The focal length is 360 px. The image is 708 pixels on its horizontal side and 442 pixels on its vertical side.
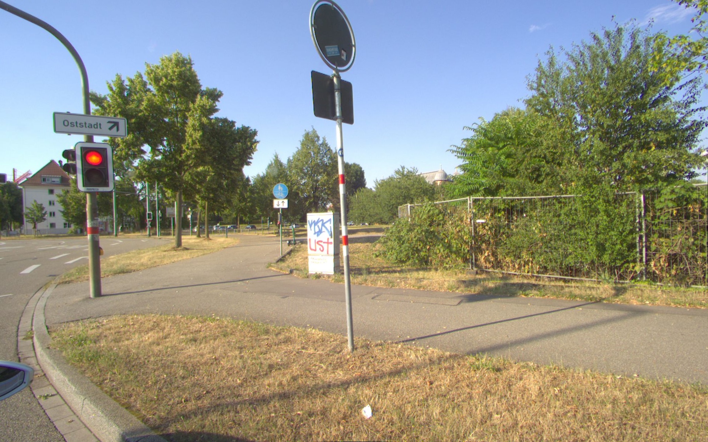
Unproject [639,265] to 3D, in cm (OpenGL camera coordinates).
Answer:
(557, -72, -707)

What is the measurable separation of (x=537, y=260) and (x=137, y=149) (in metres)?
16.4

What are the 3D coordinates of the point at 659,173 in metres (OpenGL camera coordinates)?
(5.98, 1.02, -7.10)

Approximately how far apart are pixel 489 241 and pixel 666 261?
3405 mm

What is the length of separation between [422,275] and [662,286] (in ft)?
15.2

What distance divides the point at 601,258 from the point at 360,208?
71.0 m

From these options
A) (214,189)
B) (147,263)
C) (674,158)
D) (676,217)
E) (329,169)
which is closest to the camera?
(674,158)

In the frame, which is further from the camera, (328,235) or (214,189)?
(214,189)

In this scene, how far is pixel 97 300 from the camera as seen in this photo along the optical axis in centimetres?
739

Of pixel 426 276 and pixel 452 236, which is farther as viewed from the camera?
pixel 452 236

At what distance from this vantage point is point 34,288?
30.0ft

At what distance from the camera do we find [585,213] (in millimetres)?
7795

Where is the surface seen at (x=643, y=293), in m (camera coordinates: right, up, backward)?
(4.64, -1.02, -5.81)

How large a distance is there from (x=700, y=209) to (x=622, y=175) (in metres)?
1.43

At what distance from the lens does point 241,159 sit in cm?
1800

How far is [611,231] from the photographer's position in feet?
24.5

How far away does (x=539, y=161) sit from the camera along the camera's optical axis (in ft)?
32.1

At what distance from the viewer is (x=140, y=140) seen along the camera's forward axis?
16652 millimetres

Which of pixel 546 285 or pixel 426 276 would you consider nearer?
pixel 546 285

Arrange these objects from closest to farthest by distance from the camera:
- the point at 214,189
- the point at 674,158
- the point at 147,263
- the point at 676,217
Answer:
the point at 674,158, the point at 676,217, the point at 147,263, the point at 214,189

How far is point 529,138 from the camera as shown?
8679 millimetres

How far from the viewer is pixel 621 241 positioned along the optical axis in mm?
7362

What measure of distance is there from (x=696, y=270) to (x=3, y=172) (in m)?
51.0
